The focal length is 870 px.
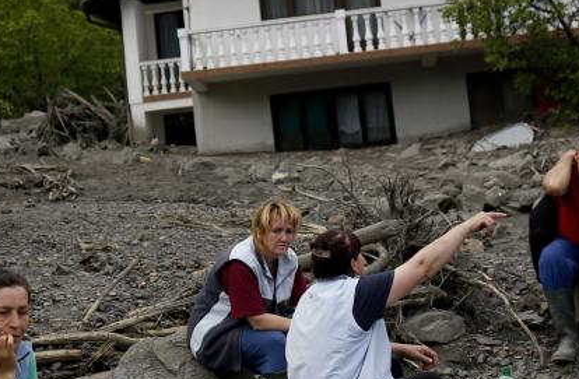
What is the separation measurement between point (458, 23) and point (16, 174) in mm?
8056

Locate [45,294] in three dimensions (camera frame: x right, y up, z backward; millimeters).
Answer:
(-1990, -850, -7036)

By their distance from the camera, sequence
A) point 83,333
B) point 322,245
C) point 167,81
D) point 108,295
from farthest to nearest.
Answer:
point 167,81 > point 108,295 > point 83,333 > point 322,245

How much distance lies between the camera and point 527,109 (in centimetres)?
1749

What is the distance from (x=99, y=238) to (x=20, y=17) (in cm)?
1189

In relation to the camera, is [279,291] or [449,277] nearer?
[279,291]

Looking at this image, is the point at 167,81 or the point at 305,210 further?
the point at 167,81

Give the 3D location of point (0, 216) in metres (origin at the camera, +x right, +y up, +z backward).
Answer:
(-3.51, -0.32, -10.38)

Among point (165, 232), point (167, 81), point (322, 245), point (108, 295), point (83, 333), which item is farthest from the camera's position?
point (167, 81)

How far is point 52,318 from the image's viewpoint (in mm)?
6437

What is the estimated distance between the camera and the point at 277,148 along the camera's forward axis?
60.9 feet

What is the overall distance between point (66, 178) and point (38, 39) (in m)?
7.77

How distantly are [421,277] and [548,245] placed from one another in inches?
78.5

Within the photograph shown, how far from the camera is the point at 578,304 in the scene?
5686 millimetres

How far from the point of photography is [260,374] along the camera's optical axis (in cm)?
485

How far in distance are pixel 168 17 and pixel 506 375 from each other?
16.8 meters

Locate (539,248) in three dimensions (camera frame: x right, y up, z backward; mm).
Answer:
(1567, -360, -5668)

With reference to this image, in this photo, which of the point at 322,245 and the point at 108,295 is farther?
the point at 108,295

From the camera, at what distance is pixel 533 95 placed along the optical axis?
16.9 meters

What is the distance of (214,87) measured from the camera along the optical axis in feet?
60.1

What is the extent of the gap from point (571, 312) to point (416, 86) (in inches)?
510

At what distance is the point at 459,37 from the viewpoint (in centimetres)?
1630

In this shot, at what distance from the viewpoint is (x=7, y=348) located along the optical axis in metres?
3.08
